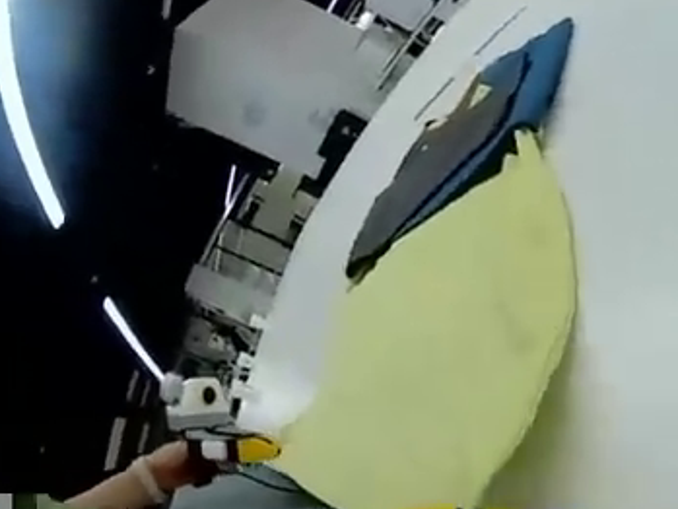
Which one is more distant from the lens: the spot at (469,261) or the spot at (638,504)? spot at (469,261)
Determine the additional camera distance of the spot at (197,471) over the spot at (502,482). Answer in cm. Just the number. 32.6
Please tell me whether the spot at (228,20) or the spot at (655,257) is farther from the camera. spot at (228,20)
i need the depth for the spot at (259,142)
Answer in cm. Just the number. 355.4
